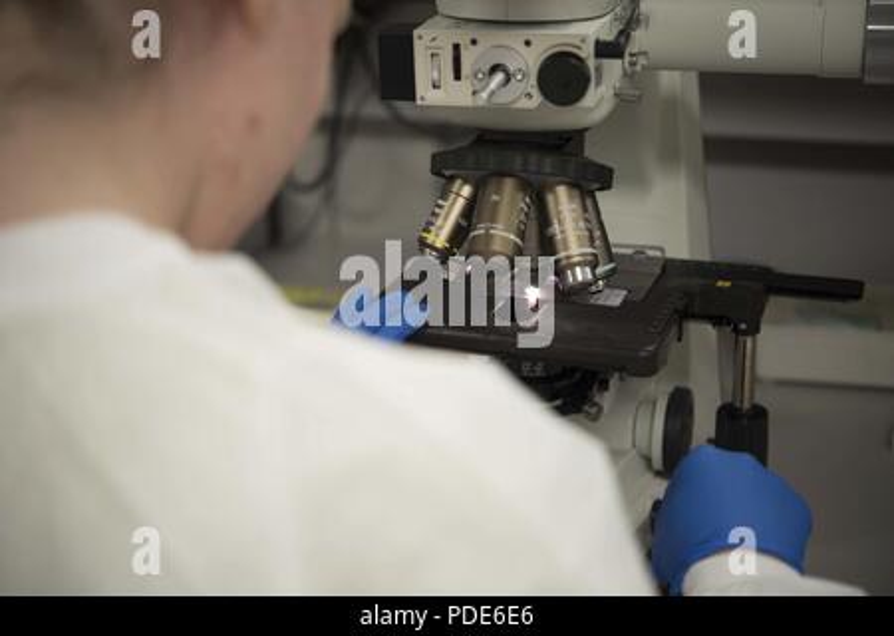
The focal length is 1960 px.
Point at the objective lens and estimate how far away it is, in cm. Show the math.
Position in the image: (571, 235)
Edges: (557, 183), (581, 291)
Apparent size = √((581 - 557)² + (291 - 183)²) = 111 px
True size ≈ 6.1 cm
Distance from the camera = focal length × true size / apparent size = 1960 × 6.1 / 111 = 107.7 cm
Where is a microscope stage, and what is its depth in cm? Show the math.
Position in the image: (642, 313)
Edges: (412, 340), (861, 285)
Apparent size = √((861 - 412)² + (340 - 285)²) = 452 px
True size ≈ 25.7 cm
Distance from the camera = focal length × true size / apparent size = 1960 × 25.7 / 452 = 111.4 cm
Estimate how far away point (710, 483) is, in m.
1.02
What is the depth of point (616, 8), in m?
1.09
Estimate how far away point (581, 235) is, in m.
1.09
